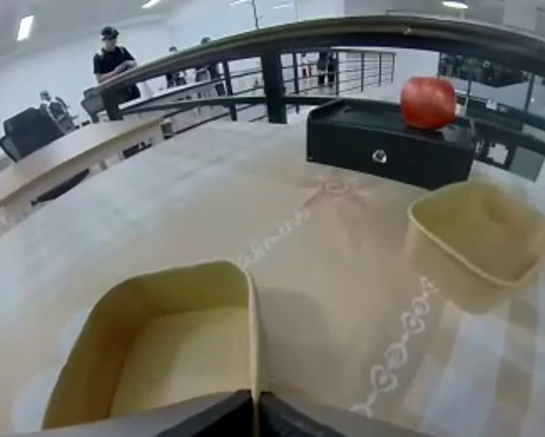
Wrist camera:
Q: How far are the spot at pixel (129, 163) and the spot at pixel (92, 303) from each other?
(1) 45.4 cm
(2) 22.5 cm
(3) 91.3 cm
(4) 11.2 cm
A: (1)
Q: How far are the spot at pixel (422, 302) and the spot at pixel (376, 188) from each other?
(1) 19.5 cm
(2) 31.2 cm
(3) 7.6 cm
(4) 12.1 cm
A: (1)
Q: How far are the spot at pixel (316, 226) and the spot at pixel (87, 275) from each other?
(1) 14.4 cm
(2) 27.4 cm
(3) 7.6 cm
A: (2)
Q: What's the depth of the spot at pixel (92, 303) in this frame?
(1) 21.2 cm
(2) 5.0 cm
(3) 8.1 cm
(4) 13.1 cm
A: (1)
